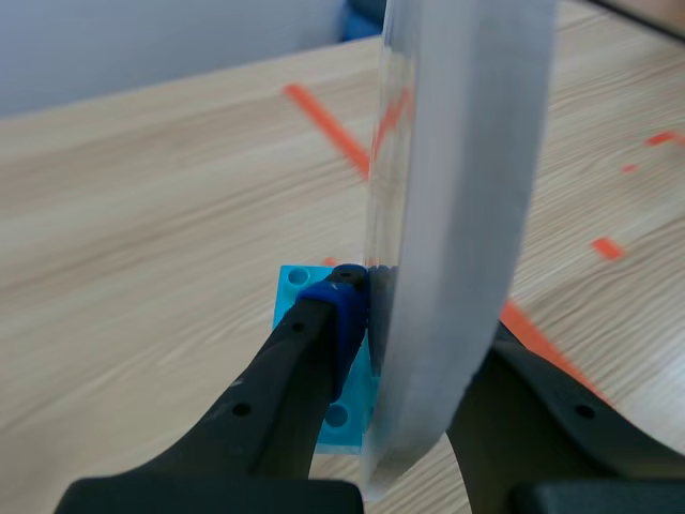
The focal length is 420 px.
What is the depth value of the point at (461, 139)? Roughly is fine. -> Somewhere near 6 cm.
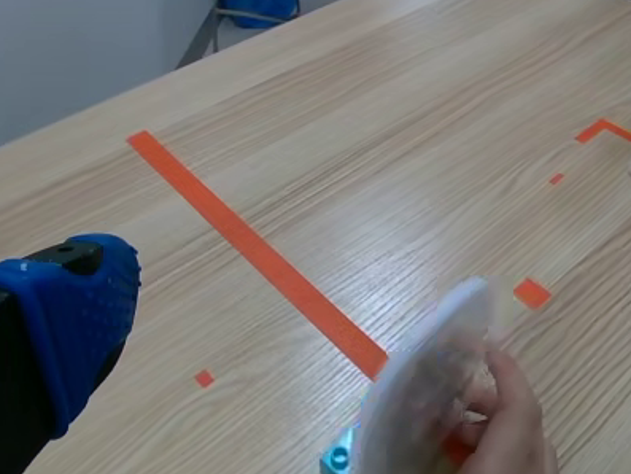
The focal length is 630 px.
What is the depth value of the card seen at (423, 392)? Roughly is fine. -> Somewhere near 26 cm.
